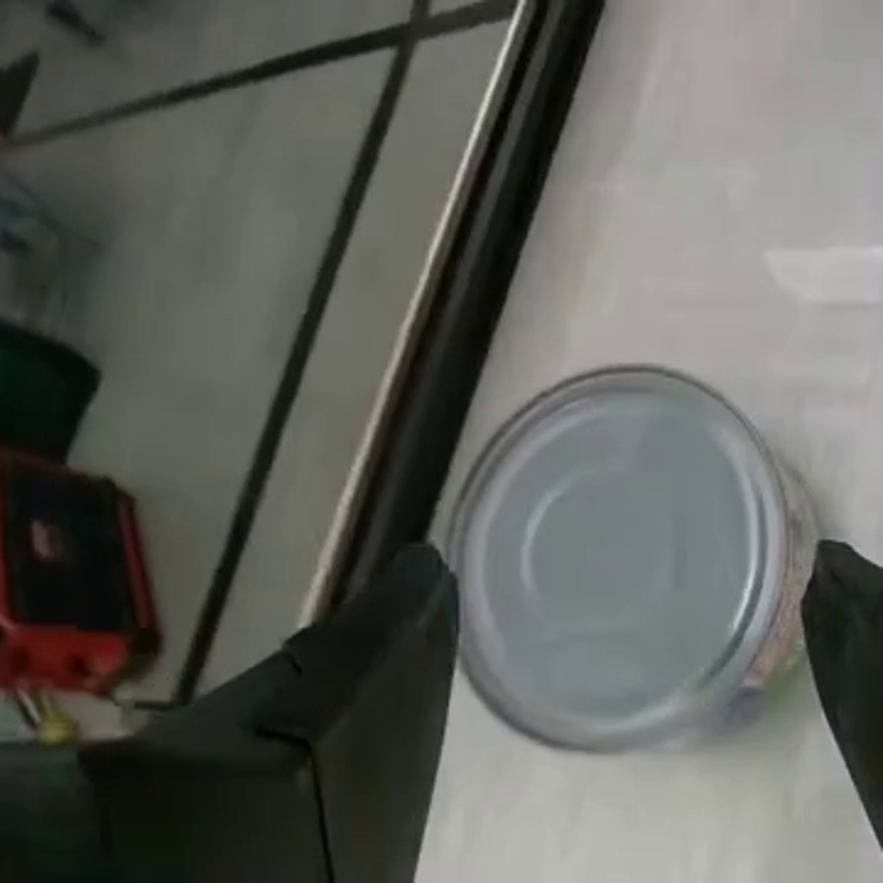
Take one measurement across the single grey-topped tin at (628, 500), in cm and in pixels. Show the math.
Actual size ≈ 8.3 cm
Edges: (616, 366), (651, 747)
Apparent size = √((651 − 616)² + (747 − 366)²) = 383 px
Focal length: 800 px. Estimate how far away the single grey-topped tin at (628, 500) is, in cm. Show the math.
Distance from the camera = focal length × actual size ÷ apparent size = 800 × 8.3 ÷ 383 = 17.3 cm
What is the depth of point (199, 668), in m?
1.480
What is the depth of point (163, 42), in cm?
252.5
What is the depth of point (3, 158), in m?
3.021
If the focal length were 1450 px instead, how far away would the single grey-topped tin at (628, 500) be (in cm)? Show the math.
Distance from the camera = focal length × actual size ÷ apparent size = 1450 × 8.3 ÷ 383 = 31.4 cm
